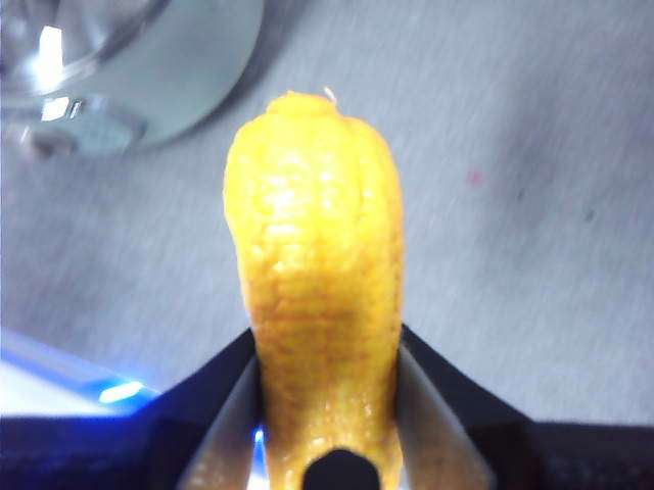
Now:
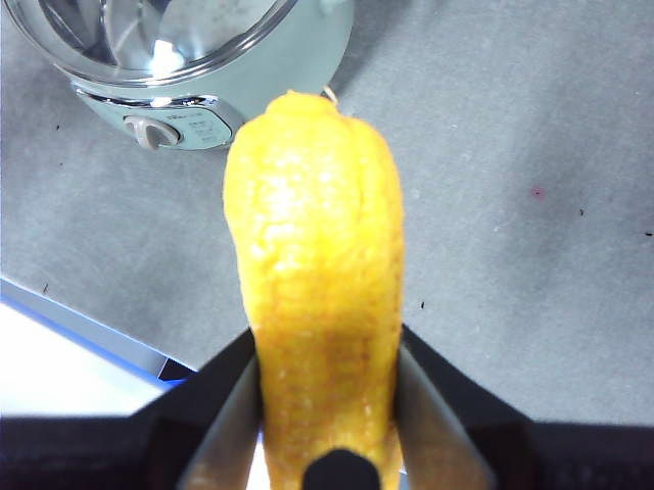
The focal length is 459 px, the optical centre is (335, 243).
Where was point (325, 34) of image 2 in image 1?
[228, 16]
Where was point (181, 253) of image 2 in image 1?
[103, 261]
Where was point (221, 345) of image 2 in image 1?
[153, 355]
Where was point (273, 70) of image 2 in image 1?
[170, 62]
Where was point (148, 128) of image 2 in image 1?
[35, 134]
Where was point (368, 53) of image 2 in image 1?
[289, 31]
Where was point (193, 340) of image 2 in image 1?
[125, 351]
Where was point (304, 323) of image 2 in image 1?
moved
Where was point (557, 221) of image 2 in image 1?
[493, 205]
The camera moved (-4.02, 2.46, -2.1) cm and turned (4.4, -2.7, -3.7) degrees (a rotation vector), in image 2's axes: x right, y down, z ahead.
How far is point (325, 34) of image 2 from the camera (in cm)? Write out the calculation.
In image 1: (228, 16)
Lens distortion: small
Without the rotation = (228, 16) rotated by (-4.4, 2.7, 3.7) degrees = (267, 55)
Shift in x = 267 − 325 = -58 px
Pixels from centre = 267 − 335 = -68 px
Depth = (focal length × move right − pixels from centre × move ahead) ÷ shift = (459 × (-4.02) − (-68) × (-2.1)) ÷ (-58) = (-1845.18 − 142.8) ÷ (-58) = -1987.98 ÷ (-58) = 34.3 cm
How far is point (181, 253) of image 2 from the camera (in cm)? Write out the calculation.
In image 1: (103, 261)
Lens distortion: small
Without the rotation = (103, 261) rotated by (-4.4, 2.7, 3.7) degrees = (127, 282)
Shift in x = 127 − 181 = -54 px
Pixels from centre = 127 − 335 = -208 px
Depth = (focal length × move right − pixels from centre × move ahead) ÷ shift = (459 × (-4.02) − (-208) × (-2.1)) ÷ (-54) = (-1845.18 − 436.8) ÷ (-54) = -2281.98 ÷ (-54) = 42.3 cm
